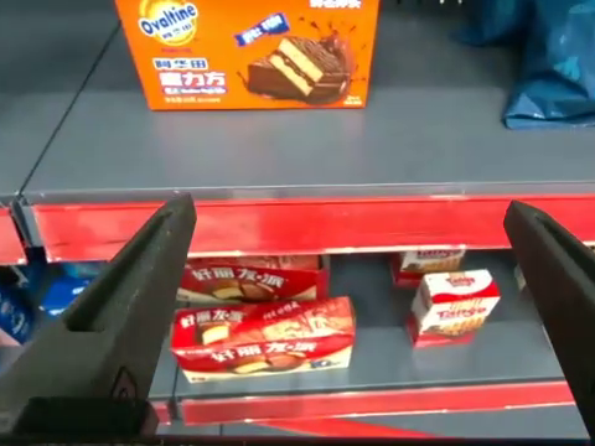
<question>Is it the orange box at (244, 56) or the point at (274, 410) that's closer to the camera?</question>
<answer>orange box at (244, 56)</answer>
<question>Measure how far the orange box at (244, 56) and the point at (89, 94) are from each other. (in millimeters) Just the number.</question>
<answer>145</answer>
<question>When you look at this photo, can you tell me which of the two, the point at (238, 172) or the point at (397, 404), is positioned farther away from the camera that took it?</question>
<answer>point at (397, 404)</answer>
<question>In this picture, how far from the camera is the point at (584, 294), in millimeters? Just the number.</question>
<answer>81</answer>
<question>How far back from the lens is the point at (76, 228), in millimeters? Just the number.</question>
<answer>271</answer>
